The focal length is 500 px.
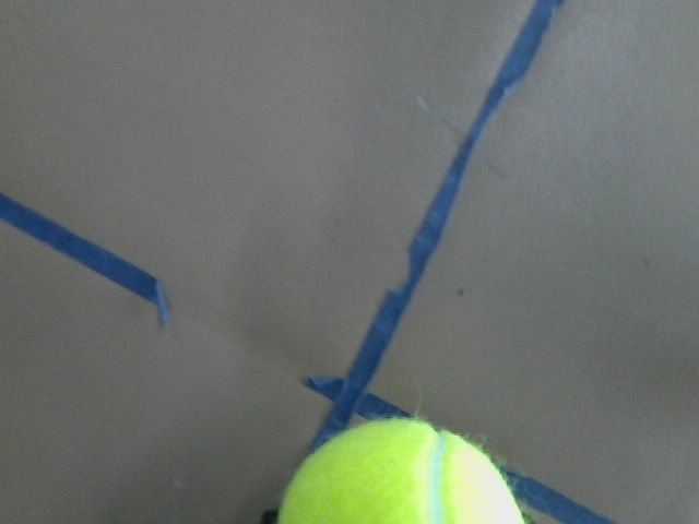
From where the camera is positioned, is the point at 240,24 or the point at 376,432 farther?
the point at 240,24

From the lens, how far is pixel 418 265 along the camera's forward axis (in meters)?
0.206

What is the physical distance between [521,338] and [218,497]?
0.458 feet

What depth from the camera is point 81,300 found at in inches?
8.41

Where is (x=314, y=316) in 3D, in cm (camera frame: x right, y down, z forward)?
(-1.5, 2.3, 20.8)

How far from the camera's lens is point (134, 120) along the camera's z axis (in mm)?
215

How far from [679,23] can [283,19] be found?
0.162 m

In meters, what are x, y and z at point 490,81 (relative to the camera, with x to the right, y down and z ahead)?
(0.057, -0.074, 0.207)

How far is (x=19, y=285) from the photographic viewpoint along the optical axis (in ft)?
0.706

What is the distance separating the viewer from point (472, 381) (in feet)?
0.668

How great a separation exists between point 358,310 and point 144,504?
0.120 metres

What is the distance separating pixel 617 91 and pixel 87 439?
262 mm

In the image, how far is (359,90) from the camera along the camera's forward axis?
0.689ft

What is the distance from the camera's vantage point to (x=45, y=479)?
0.212m

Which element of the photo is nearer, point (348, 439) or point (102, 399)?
point (348, 439)

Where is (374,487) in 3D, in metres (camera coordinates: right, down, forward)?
(0.007, 0.065, 0.145)

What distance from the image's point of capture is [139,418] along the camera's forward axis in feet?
0.691

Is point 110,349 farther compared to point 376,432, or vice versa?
point 110,349

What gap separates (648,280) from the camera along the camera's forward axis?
0.201 m

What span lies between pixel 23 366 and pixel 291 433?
0.386ft

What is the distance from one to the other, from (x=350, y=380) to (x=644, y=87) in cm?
16.9
